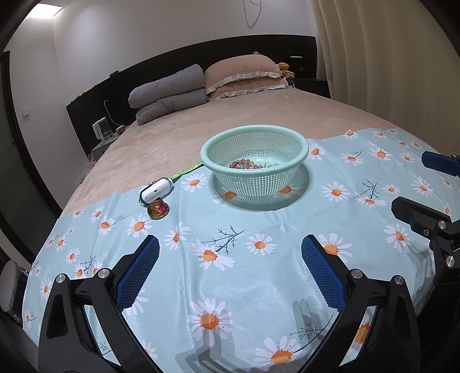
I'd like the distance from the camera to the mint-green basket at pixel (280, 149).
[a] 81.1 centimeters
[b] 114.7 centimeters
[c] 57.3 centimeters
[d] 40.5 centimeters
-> d
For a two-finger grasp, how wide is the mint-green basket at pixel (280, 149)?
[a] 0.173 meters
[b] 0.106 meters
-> a
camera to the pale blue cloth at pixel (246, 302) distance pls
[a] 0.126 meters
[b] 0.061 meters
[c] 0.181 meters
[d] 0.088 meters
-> c
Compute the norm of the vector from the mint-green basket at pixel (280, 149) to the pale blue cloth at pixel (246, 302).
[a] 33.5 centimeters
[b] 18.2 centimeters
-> a
